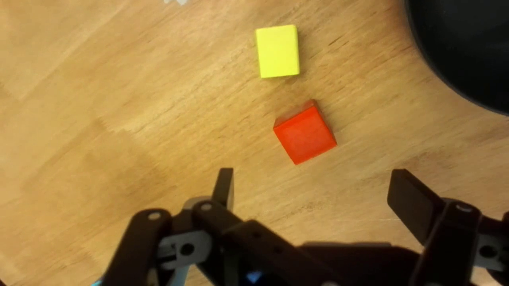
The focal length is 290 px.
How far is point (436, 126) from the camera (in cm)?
23.3
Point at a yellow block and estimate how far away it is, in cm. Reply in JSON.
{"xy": [278, 52], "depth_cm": 20.4}
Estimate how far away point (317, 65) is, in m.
0.230
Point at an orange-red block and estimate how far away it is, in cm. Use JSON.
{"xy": [305, 136], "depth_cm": 22.1}
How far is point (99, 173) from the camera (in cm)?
29.6
